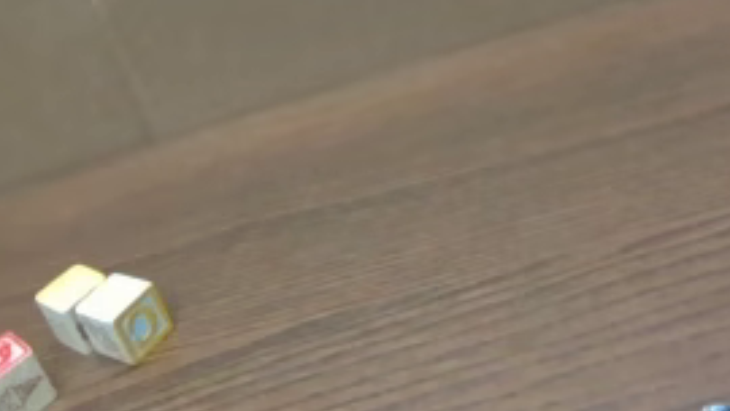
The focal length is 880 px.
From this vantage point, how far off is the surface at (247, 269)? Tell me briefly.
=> The distance from the camera to the surface at (247, 269) is 46.8 cm.
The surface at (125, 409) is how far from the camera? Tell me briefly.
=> Seen from the camera, the surface at (125, 409) lies at a depth of 40.0 cm.
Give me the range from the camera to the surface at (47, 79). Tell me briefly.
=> The surface at (47, 79) is at a depth of 61.8 cm.
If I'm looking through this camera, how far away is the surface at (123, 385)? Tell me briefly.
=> Relative to the camera, the surface at (123, 385) sits at a depth of 41.4 cm.
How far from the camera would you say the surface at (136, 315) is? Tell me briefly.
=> Seen from the camera, the surface at (136, 315) lies at a depth of 41.9 cm.
